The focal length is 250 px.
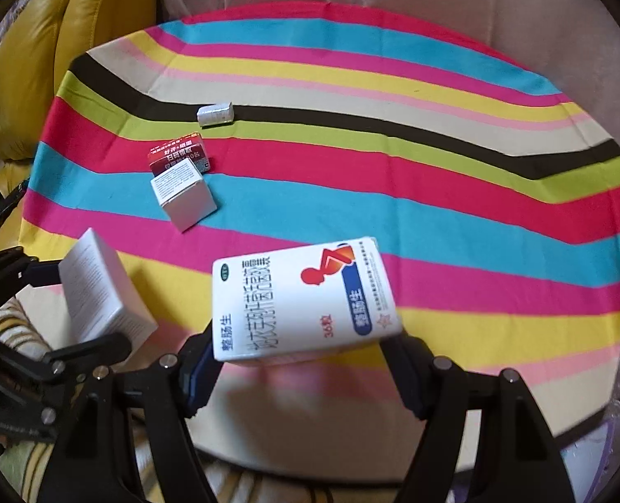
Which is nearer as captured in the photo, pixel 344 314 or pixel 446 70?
pixel 344 314

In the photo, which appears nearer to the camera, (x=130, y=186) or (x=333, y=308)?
(x=333, y=308)

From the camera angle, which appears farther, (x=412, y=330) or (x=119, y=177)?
(x=119, y=177)

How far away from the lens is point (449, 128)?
299 mm

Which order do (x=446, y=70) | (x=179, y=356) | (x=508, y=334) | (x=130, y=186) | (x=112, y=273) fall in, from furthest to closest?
(x=446, y=70) → (x=130, y=186) → (x=508, y=334) → (x=112, y=273) → (x=179, y=356)

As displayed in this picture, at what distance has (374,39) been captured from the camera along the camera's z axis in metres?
0.320

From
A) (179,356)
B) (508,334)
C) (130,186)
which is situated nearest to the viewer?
(179,356)

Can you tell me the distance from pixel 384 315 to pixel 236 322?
5.2cm

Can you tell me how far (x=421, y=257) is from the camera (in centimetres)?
19.2

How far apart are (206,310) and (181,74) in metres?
0.408

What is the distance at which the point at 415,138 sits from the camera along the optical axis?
280 millimetres

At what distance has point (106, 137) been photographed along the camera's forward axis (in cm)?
25.5

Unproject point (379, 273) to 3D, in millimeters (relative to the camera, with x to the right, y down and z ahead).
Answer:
(26, 8, 92)

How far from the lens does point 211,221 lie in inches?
8.13

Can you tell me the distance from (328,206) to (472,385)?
17.8cm

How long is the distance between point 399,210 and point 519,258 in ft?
0.466

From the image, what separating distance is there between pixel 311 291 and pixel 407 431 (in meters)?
0.127

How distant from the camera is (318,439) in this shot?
126 millimetres

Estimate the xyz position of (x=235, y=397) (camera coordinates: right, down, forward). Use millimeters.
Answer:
(-47, 94, 138)

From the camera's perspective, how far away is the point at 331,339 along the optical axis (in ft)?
0.266

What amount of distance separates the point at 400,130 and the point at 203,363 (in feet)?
1.074

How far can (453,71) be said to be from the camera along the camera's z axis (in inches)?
12.40

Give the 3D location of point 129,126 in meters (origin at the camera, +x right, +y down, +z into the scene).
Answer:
(-0.272, -0.186, 0.277)
